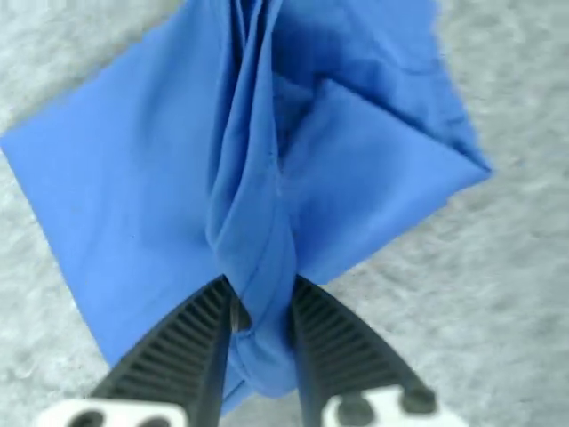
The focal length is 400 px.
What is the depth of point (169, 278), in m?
0.185
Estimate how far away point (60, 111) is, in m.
0.188
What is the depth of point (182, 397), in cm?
8.2
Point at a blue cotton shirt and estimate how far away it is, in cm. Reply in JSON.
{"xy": [364, 178], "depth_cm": 16.6}
